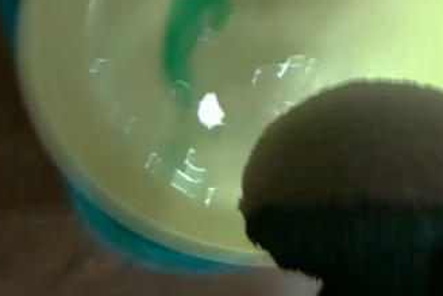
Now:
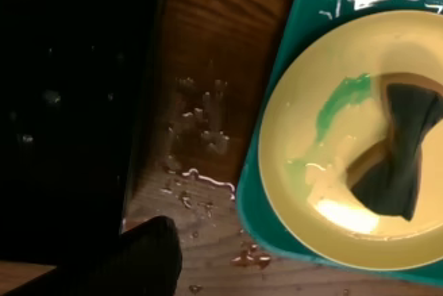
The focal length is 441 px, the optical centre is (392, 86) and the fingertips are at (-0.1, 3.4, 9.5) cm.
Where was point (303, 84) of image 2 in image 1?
[102, 23]
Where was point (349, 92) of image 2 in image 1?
[194, 15]
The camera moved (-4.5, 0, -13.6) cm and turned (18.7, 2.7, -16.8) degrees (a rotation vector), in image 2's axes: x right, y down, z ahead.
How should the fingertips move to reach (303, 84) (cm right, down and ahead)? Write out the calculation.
Same point in image 1: (102, 23)
Lens distortion: small
Without the rotation = (102, 23) rotated by (-18.7, -2.7, 16.8) degrees = (89, 81)
Disparity in x = 89 - 303 = -214 px
Pixels from centre = 89 - 392 = -303 px
Depth = (focal length * move right - pixels from centre * move ahead) / disparity = (441 * (-4.5) - (-303) * (-13.6)) / (-214) = (-1984.5 - 4120.8) / (-214) = -6105.3 / (-214) = 28.5 cm
Right of the camera = (x - centre x) * depth / focal length = (303 - 392) * 28.5 / 441 = -5.8 cm
Down from the camera = (y - centre y) * depth / focal length = (84 - 86) * 28.5 / 441 = -0.1 cm
From the fingertips = (right, down, depth) - fingertips = (-5.8, -0.1, 28.5) - (-0.1, 3.4, 9.5) = (-5.7, -3.5, 19.0) cm
Between the fingers? no
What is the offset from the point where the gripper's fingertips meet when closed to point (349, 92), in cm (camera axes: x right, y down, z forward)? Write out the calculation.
Same point in image 1: (194, 15)
Lens distortion: small
Without the rotation = (194, 15) rotated by (-18.7, -2.7, 16.8) degrees = (181, 100)
Disparity in x = 181 - 349 = -168 px
Pixels from centre = 181 - 392 = -211 px
Depth = (focal length * move right - pixels from centre * move ahead) / disparity = (441 * (-4.5) - (-211) * (-13.6)) / (-168) = (-1984.5 - 2869.6) / (-168) = -4854.1 / (-168) = 28.9 cm
Right of the camera = (x - centre x) * depth / focal length = (349 - 392) * 28.9 / 441 = -2.8 cm
Down from the camera = (y - centre y) * depth / focal length = (92 - 86) * 28.9 / 441 = 0.4 cm
From the fingertips = (right, down, depth) - fingertips = (-2.8, 0.4, 28.9) - (-0.1, 3.4, 9.5) = (-2.7, -3.0, 19.4) cm
Between the fingers? no
